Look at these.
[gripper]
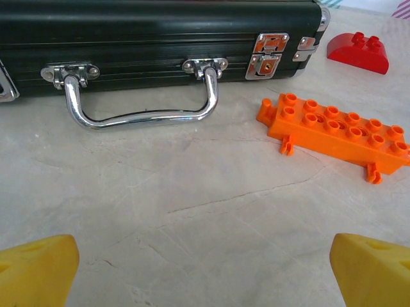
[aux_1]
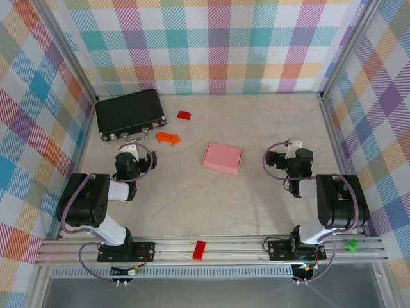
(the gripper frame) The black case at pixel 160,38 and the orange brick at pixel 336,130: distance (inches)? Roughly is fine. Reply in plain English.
Roughly 5 in in a straight line.

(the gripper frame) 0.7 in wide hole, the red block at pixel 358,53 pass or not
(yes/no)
No.

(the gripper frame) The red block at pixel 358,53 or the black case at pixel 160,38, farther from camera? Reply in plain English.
The red block is further away.

